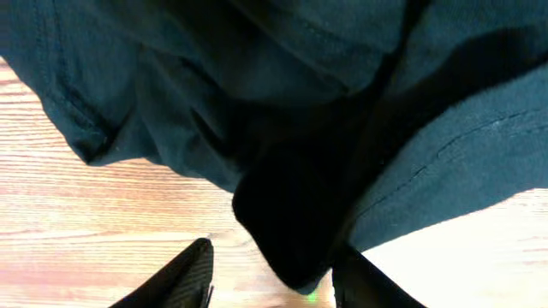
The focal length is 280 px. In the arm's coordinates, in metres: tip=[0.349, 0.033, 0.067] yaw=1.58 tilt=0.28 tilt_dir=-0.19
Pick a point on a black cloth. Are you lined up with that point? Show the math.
Black cloth: pixel (256, 85)
Going straight down, the gripper lands at: (278, 163)
Gap right in the image ~ -0.010 m
Gap up in the image ~ 0.034 m
Image right, in the arm's axes = (cos(yaw), sin(yaw)) = (cos(1.58), sin(1.58)) = (-0.009, 1.000)
Image up, in the arm's axes = (-sin(yaw), cos(yaw)) = (-1.000, -0.009)
Move = gap right * image right + gap up * image up = -0.010 * (-0.009, 1.000) + 0.034 * (-1.000, -0.009) = (-0.034, -0.010) m
Target = tip + move = (0.349, 0.033) + (-0.034, -0.010) = (0.315, 0.023) m
Length of the move = sqrt((-0.034)**2 + (-0.010)**2) = 0.035 m
Lined up (within 0.02 m)? 0.035 >= 0.02, so no
